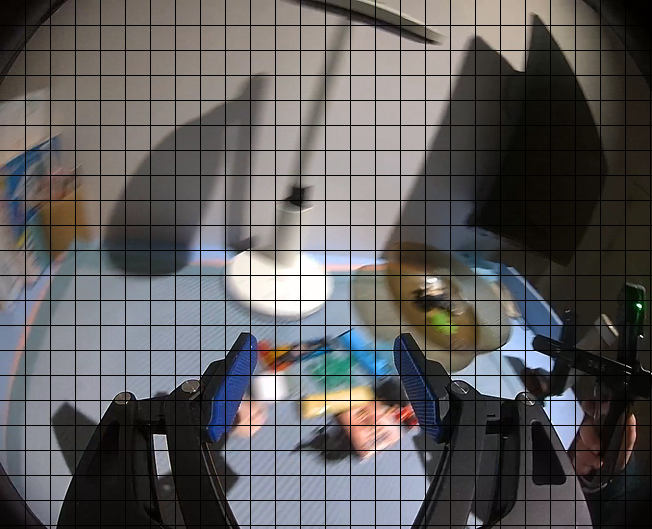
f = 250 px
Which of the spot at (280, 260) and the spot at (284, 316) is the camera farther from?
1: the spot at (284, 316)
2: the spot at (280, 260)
2
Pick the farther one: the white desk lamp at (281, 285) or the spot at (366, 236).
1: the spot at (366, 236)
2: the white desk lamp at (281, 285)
1
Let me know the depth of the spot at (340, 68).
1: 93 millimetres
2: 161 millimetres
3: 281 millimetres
3
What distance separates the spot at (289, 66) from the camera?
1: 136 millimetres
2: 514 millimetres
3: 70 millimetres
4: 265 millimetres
4
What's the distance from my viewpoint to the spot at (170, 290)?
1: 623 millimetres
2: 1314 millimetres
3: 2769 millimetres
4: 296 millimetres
4
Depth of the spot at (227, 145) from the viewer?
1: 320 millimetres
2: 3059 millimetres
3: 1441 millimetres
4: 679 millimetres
1
